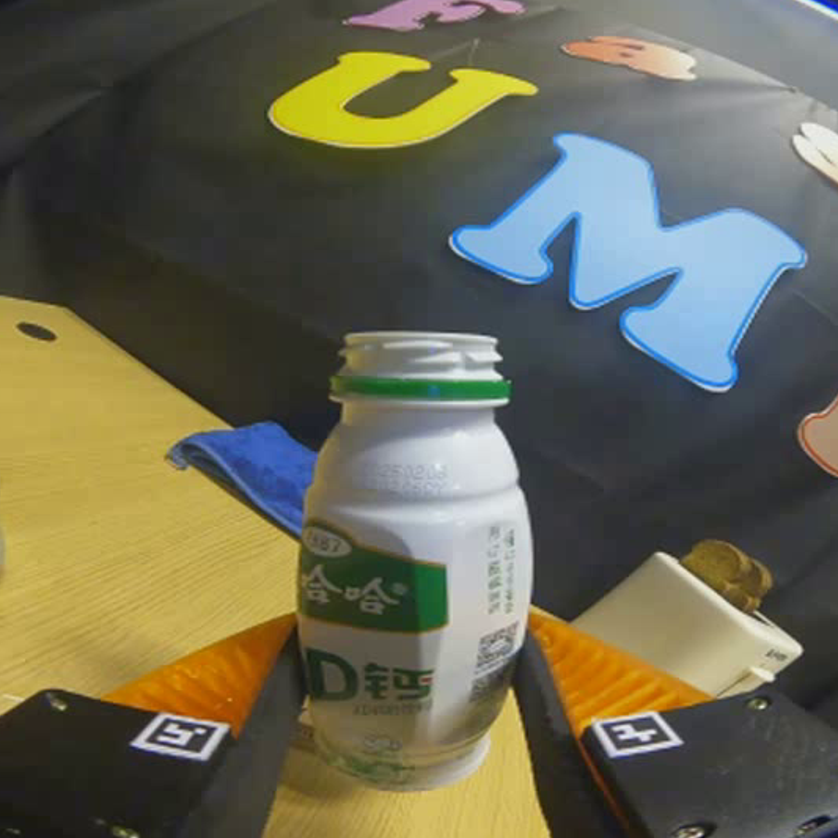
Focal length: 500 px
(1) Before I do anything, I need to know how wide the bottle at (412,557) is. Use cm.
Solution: 5 cm
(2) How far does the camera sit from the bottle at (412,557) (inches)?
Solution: 4 in
